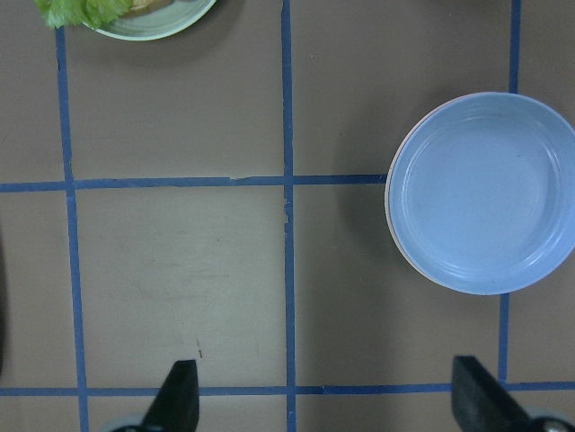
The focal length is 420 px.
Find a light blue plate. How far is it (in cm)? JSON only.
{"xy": [480, 188], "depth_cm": 44.8}
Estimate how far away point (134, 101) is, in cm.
45.0
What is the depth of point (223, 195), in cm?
45.9
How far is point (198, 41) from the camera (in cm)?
44.4
